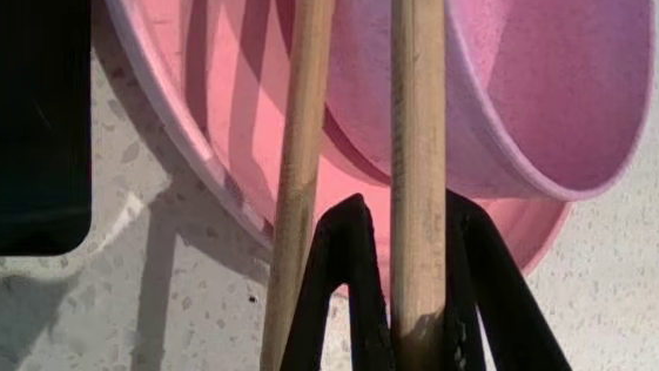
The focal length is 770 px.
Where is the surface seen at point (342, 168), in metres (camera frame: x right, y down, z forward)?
(0.003, -0.004, 0.200)

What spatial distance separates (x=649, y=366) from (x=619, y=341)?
3.6 cm

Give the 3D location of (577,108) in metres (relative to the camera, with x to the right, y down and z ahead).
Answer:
(0.074, -0.023, 0.232)

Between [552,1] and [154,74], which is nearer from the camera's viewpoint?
[154,74]

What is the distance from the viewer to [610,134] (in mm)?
222

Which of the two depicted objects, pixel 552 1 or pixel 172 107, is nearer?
pixel 172 107

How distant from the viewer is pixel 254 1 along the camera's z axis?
189mm

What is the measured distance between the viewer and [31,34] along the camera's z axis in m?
0.148

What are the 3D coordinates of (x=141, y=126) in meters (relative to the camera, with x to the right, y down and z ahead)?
(-0.041, -0.013, 0.171)

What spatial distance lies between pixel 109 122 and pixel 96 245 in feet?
0.087

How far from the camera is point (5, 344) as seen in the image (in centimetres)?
14.5

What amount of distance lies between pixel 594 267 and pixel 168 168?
21.6cm

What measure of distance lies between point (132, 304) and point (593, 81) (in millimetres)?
150

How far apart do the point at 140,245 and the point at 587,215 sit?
215 mm

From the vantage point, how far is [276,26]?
0.194 metres

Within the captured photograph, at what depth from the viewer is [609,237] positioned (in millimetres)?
336

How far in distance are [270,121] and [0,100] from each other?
2.58 inches

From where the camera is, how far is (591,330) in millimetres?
320

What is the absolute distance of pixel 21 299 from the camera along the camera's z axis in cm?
14.8

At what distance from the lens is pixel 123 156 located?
0.548 feet
